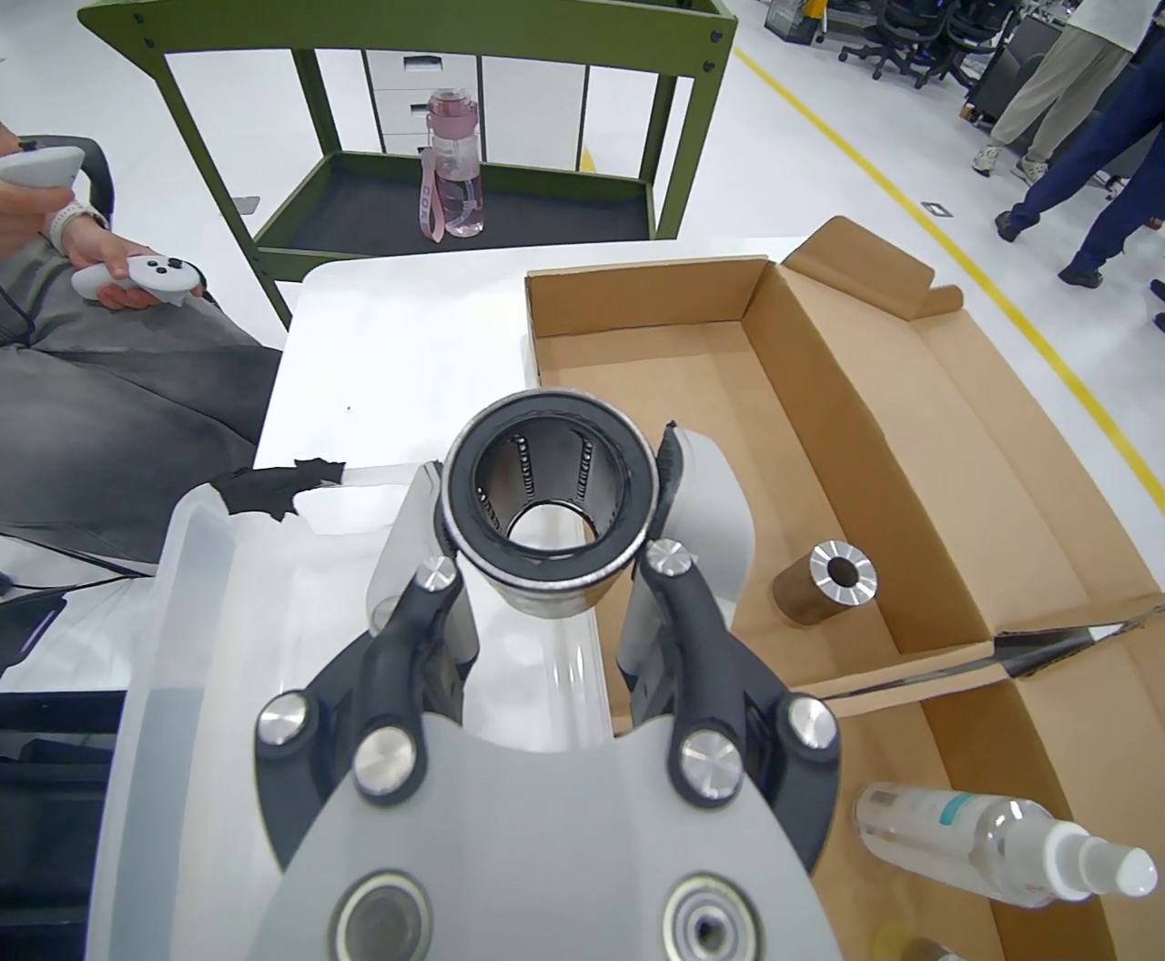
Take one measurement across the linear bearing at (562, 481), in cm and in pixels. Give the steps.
Physical span ≈ 5.2 cm
Edges: (477, 567), (626, 418)
Span in the image = sqrt((626 - 477)^2 + (567 - 418)^2) = 211 px
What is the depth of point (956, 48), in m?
2.522
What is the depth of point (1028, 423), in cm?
36.3
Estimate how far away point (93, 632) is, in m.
0.470
